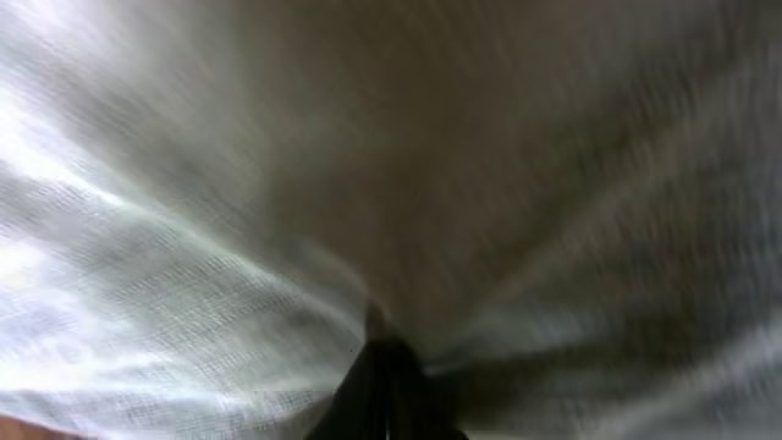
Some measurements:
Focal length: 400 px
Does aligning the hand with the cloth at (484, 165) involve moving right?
yes
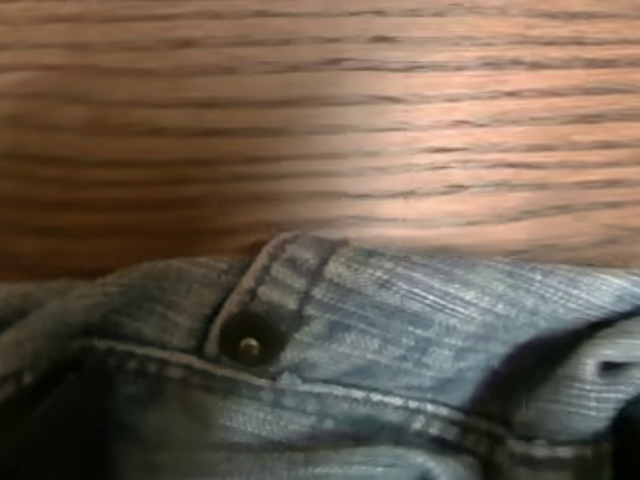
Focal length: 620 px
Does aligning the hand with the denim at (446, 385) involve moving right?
yes
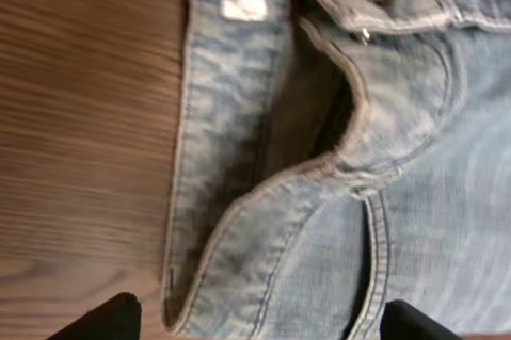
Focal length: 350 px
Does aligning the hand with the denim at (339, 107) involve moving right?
yes
